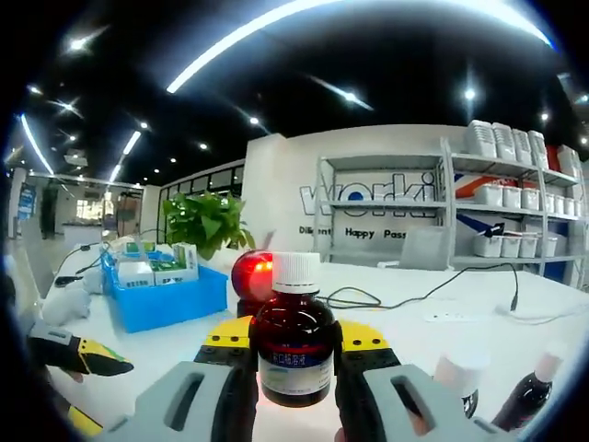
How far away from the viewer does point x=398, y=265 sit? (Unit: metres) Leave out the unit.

1.53

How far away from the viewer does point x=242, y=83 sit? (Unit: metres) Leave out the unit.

2.08

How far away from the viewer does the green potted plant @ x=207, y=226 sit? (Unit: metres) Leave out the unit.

0.54

